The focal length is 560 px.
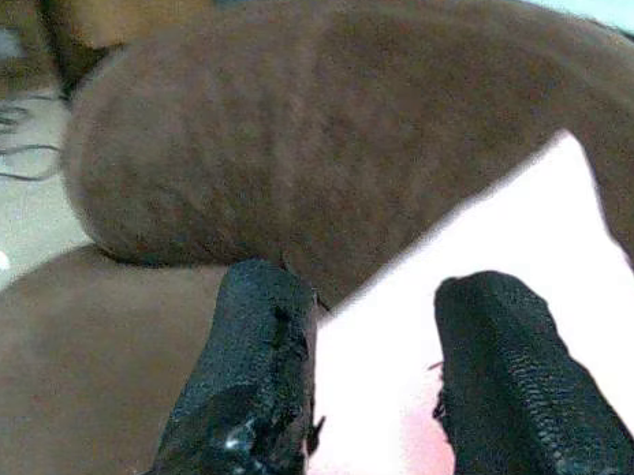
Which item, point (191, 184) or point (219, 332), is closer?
point (219, 332)

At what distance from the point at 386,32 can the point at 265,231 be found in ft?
0.90

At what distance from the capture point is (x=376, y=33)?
0.57m

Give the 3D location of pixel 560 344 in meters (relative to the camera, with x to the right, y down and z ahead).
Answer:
(0.034, 0.015, 0.075)

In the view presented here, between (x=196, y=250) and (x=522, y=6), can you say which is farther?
(x=196, y=250)

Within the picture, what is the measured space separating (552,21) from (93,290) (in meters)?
0.59

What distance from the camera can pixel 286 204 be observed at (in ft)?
2.15

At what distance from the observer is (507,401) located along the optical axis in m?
0.07

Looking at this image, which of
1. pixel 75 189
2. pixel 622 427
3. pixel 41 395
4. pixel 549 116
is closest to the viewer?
pixel 622 427

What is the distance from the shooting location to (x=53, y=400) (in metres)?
0.55

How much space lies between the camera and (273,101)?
2.049 ft

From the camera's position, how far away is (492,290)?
3.47 inches

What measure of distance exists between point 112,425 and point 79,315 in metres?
0.17

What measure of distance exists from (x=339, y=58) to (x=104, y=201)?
33.3cm

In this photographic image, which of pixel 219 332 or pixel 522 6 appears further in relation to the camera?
pixel 522 6

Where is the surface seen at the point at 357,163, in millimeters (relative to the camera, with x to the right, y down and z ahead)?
(42, -77, 573)

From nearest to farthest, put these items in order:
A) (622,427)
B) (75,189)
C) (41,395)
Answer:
(622,427), (41,395), (75,189)

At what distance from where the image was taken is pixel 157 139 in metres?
0.65

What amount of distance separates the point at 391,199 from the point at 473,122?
4.30 inches

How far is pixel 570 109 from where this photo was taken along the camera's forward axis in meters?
0.43

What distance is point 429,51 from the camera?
1.742ft

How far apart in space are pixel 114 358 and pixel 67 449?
107mm

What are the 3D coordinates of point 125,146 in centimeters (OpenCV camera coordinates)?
(-22.5, -10.6, 65.5)
